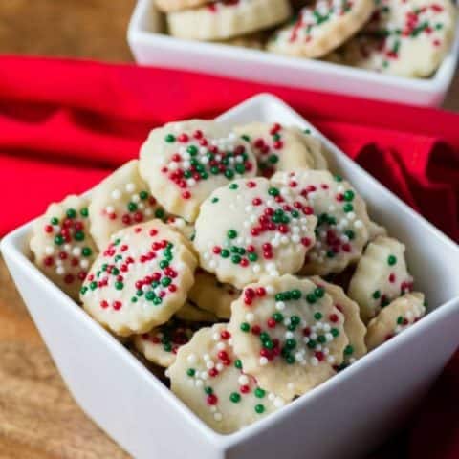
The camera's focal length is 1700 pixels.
The distance of the stack of cookies at (231, 266) from the shortbread cookie at (288, 335) is about three centimetres.
Measured from the camera, the closer of the spot at (295, 8) and the spot at (171, 217) is the spot at (171, 217).
The spot at (103, 308) lies at roughly fifty-six centimetres from the camera.
Measured from the camera, the shortbread cookie at (288, 335) is fifty-four centimetres away.
The stack of cookies at (231, 266) is at a depth of fifty-five centimetres.
The spot at (413, 35) sits seventy centimetres from the camera.
